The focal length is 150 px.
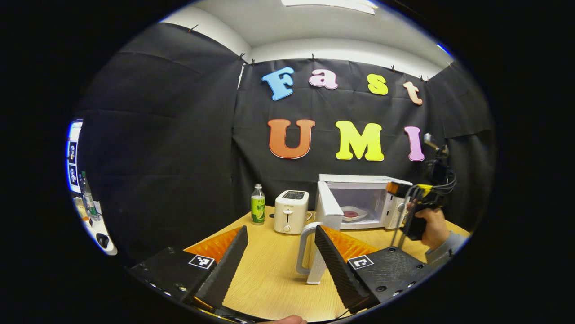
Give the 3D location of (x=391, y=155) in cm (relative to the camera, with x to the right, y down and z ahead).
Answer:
(74.2, -7.2, 80.3)

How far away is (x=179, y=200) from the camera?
59.0cm

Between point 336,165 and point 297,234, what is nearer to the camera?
point 297,234

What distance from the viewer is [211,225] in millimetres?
756

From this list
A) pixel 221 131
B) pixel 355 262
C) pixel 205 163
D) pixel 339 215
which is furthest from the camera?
pixel 221 131

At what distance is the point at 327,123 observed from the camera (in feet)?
2.93

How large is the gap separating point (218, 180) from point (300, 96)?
85.8 centimetres

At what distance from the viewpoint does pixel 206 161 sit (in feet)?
2.49

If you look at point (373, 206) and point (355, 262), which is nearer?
point (355, 262)

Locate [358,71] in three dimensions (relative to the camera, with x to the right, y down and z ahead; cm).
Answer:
(60.6, -87.0, 83.9)

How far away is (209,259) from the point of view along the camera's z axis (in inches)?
2.57

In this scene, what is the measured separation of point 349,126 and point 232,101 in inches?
33.36

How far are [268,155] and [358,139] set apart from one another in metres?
0.61

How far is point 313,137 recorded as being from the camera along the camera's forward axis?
0.90 meters

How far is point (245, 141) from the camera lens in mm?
939

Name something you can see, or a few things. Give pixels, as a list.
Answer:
- tabletop (269,288)

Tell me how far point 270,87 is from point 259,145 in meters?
0.53

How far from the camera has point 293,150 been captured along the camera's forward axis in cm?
91.5
